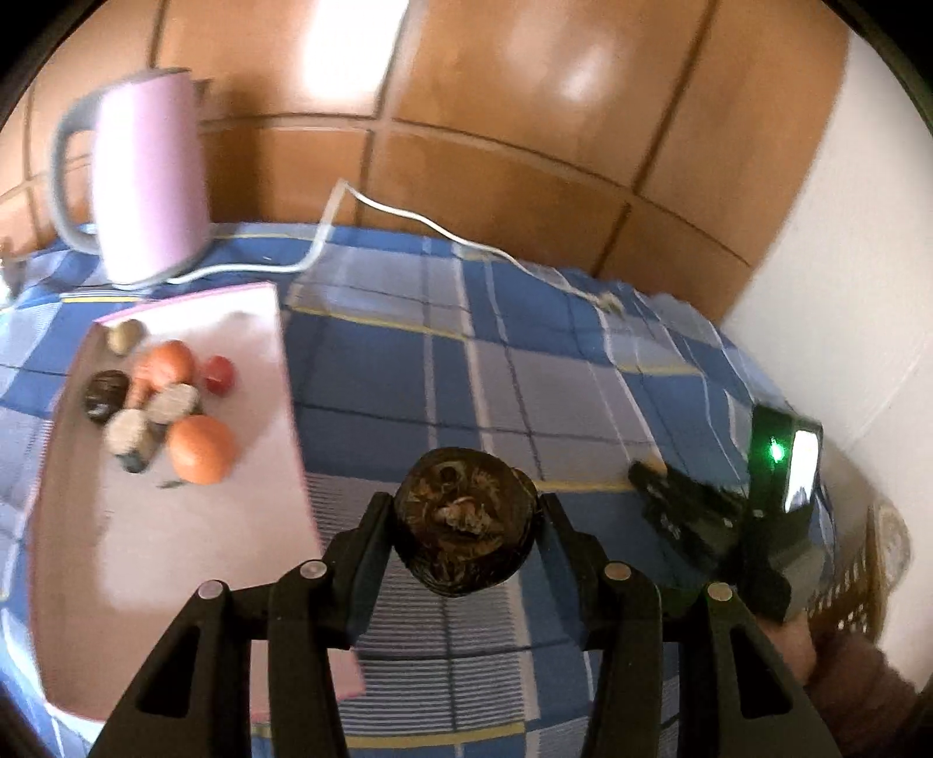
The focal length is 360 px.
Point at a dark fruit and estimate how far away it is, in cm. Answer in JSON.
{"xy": [464, 525], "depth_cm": 9.2}
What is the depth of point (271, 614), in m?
0.054
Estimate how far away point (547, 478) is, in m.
0.246
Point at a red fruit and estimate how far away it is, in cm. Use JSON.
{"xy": [219, 374], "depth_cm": 19.5}
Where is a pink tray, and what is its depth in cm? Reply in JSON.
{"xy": [175, 525], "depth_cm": 14.2}
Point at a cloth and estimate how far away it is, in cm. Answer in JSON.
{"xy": [525, 362], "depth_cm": 33.3}
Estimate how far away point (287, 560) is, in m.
0.155
